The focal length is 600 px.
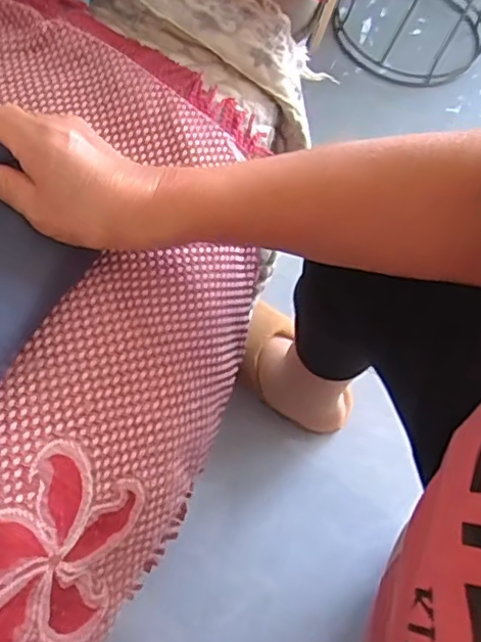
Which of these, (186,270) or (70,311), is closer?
(70,311)

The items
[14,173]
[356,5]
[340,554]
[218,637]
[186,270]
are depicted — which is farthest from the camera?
[356,5]

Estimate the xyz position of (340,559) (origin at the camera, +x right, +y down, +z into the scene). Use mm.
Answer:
(115, 291, 803)

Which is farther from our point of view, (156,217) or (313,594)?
(313,594)

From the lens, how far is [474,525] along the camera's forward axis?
11.74 inches

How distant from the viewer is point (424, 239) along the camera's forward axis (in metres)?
0.349

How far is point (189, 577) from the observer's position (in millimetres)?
731

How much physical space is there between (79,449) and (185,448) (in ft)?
0.249

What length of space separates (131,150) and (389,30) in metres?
1.131

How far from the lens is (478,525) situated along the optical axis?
0.973ft

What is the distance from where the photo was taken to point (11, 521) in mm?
318

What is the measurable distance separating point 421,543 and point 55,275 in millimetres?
249

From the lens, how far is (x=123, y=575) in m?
0.367

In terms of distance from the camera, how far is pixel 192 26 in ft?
1.545

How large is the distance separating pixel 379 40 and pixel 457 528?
1.333m

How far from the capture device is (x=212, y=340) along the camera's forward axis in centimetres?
42.4

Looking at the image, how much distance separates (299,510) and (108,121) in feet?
1.844

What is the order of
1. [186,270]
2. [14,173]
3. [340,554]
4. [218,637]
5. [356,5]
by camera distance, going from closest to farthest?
1. [14,173]
2. [186,270]
3. [218,637]
4. [340,554]
5. [356,5]

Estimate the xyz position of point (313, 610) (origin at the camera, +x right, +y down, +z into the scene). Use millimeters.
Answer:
(77, 335, 762)

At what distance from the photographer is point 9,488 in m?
0.324

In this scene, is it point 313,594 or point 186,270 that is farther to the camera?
point 313,594

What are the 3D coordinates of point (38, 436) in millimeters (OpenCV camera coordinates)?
(-117, 64, 337)

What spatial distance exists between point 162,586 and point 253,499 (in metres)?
0.150
